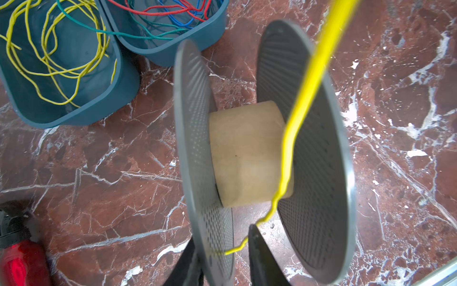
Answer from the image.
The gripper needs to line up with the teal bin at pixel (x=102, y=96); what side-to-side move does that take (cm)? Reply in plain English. The sideways correction needed to align the end effector with the teal bin at pixel (x=102, y=96) is 16.2 centimetres left.
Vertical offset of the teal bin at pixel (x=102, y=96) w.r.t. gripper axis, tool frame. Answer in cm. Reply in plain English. In the gripper's own frame, the teal bin at pixel (x=102, y=96)'s up/down displacement from the approach line is 4.3 centimetres up.
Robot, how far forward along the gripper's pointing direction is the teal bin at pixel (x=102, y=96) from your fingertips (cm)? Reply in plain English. The approach depth from the fingertips to the teal bin at pixel (x=102, y=96) is about 15.4 centimetres.
